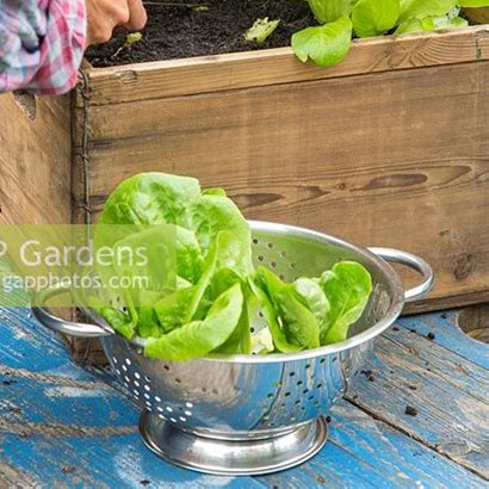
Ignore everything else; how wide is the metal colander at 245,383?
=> 1 foot.
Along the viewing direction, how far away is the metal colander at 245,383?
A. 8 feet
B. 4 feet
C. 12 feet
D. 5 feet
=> D
